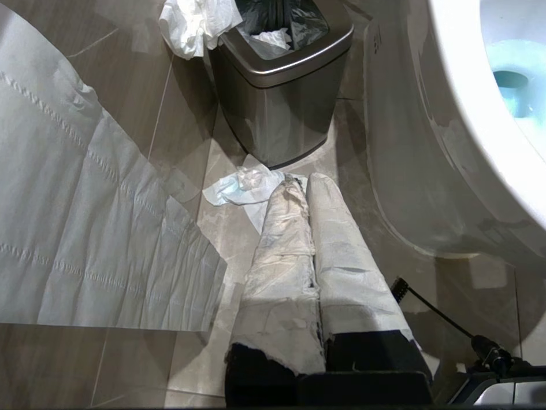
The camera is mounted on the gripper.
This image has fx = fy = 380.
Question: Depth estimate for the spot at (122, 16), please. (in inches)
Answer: Close to 15.6 in.

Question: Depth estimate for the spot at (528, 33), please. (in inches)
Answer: Close to 20.7 in.

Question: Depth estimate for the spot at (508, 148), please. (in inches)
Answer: Close to 12.8 in.

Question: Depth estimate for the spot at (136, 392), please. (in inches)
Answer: Close to 20.7 in.

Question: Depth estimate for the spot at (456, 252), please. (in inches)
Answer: Close to 26.9 in.

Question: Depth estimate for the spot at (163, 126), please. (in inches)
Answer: Close to 21.0 in.

